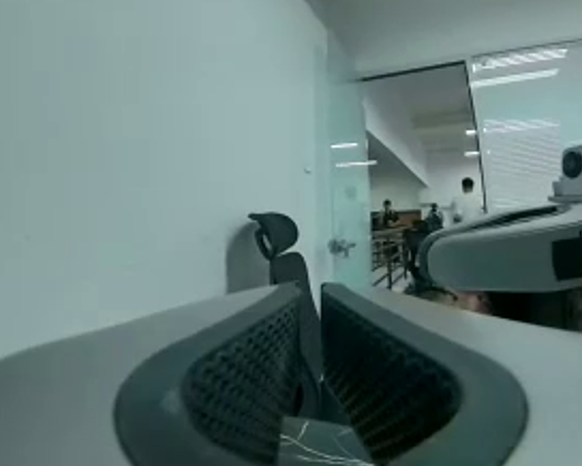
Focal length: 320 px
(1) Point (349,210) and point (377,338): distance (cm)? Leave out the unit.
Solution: 208.0
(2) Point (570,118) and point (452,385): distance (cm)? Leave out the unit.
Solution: 291.1
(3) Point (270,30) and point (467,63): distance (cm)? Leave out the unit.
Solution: 169.9
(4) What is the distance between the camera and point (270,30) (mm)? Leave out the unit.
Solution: 1364
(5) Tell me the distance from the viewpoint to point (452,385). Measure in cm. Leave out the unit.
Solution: 6.7
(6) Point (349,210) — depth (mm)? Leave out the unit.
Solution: 2131
